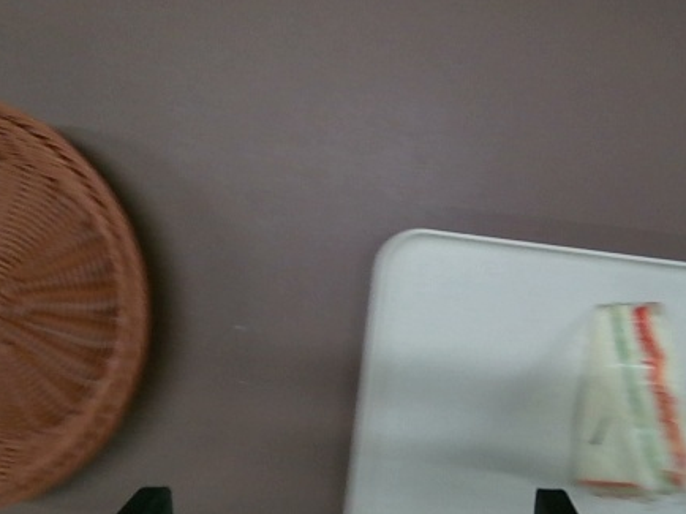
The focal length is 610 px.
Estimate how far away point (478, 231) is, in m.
0.462
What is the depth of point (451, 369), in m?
0.468
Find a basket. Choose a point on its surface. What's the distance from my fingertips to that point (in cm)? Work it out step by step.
Where the fingertips would meet: at (358, 495), depth ≈ 16.3 cm
Basket: at (22, 323), depth ≈ 45.9 cm
Forward = object depth - fingertip depth = 45.9 - 16.3 = 29.6 cm
Right of the fingertips ≈ -27.5 cm
Down from the fingertips ≈ -3.4 cm
Total distance = sqrt(forward^2 + right^2 + down^2) = sqrt(29.6^2 + (-27.5)^2 + (-3.4)^2) = 40.5 cm
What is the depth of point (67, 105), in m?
0.463
